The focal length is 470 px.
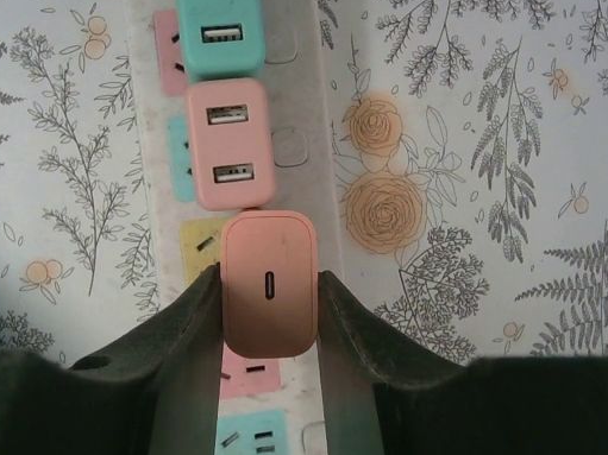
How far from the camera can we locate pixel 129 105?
208mm

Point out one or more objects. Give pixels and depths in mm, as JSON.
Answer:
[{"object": "yellow socket", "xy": [201, 247], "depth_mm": 188}, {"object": "pink plug", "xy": [231, 140], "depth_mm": 142}, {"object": "power strip", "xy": [320, 79], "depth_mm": 191}, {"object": "salmon plug", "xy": [269, 257], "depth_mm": 133}, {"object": "pink socket", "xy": [251, 371], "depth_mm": 196}, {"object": "teal plug", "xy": [218, 5], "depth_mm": 138}]

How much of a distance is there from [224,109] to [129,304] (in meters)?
0.117

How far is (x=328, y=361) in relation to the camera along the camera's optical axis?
0.117 metres

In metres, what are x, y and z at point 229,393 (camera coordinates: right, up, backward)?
(-0.032, -0.070, -0.195)

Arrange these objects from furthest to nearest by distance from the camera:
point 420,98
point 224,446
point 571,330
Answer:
point 571,330 > point 420,98 > point 224,446

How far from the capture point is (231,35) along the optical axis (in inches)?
5.58

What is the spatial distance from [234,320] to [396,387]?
8.5cm

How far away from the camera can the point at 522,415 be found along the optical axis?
1.33 inches

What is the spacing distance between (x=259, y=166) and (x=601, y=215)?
0.198 m

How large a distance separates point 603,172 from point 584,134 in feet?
0.074

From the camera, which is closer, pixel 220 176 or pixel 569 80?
pixel 220 176

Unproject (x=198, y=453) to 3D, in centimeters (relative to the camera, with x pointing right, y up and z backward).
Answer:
(-2.3, -4.8, -9.9)

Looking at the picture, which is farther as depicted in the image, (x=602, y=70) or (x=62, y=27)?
(x=602, y=70)

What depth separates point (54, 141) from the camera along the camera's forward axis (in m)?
0.204

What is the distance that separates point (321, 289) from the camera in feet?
0.432

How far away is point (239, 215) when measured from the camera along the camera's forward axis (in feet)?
0.438

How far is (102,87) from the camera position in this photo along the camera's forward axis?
0.205 m
